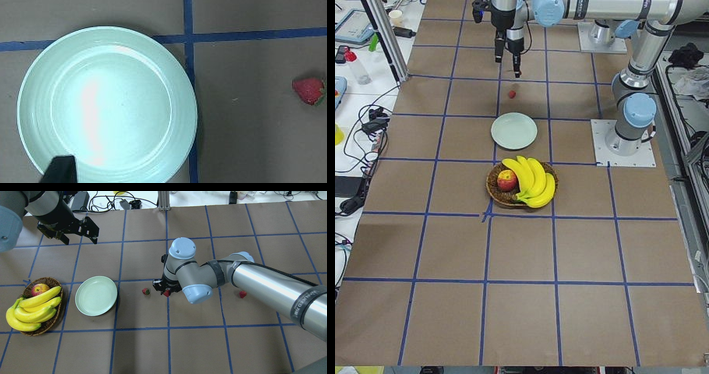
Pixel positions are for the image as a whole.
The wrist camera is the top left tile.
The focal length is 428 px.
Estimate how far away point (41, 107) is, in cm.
47.9
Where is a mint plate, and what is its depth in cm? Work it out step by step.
Pixel: (106, 112)
Edges: (31, 65), (185, 160)
Span in the image = √((185 - 31)² + (160 - 65)²) = 181 px
Physical span ≈ 19.8 cm
Depth = focal length · physical span / span in the image = 428 · 19.8 / 181 = 46.8 cm
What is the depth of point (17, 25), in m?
0.480
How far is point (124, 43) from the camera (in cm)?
46.9
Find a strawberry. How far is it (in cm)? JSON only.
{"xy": [310, 89], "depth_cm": 46.9}
